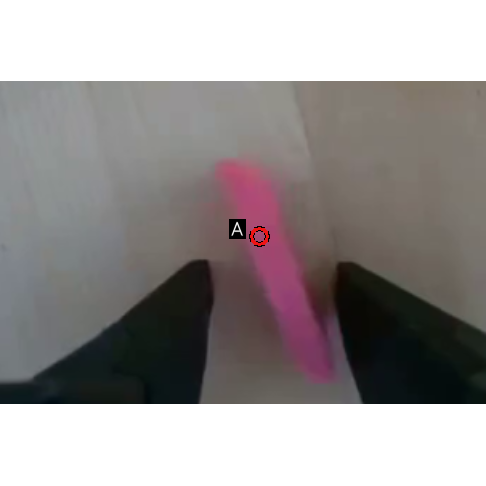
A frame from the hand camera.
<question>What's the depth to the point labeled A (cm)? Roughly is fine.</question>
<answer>Approx. 10 cm</answer>
